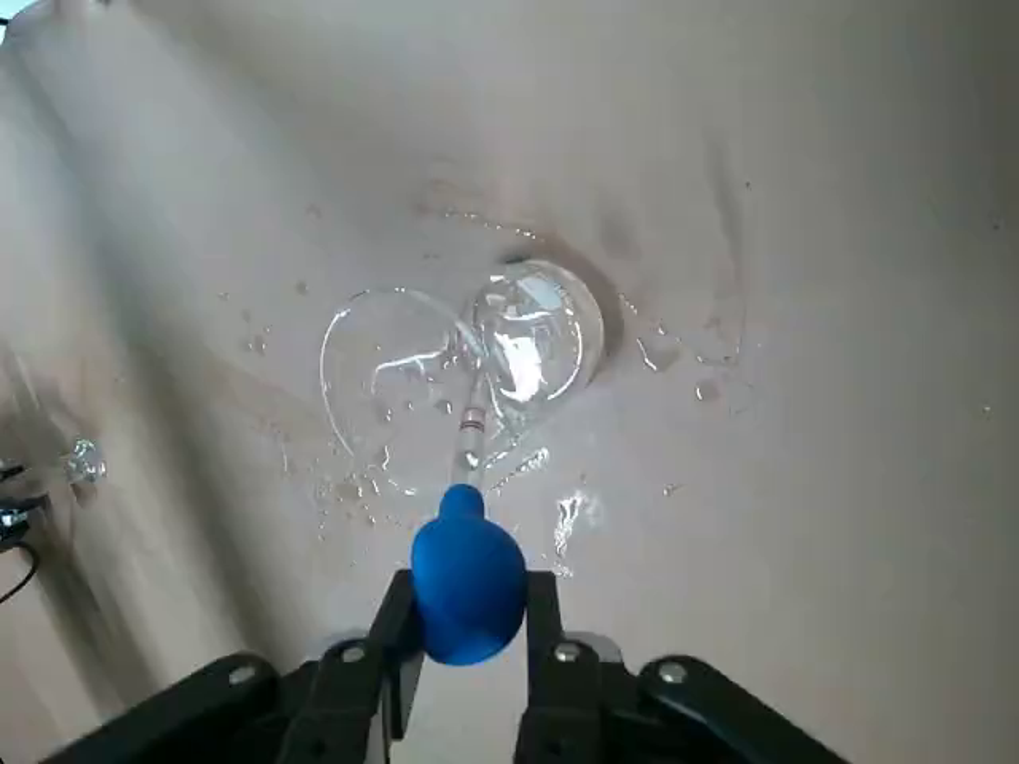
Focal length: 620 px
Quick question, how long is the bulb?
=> Approx. 4.6 cm
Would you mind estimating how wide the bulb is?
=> Approx. 2.6 cm
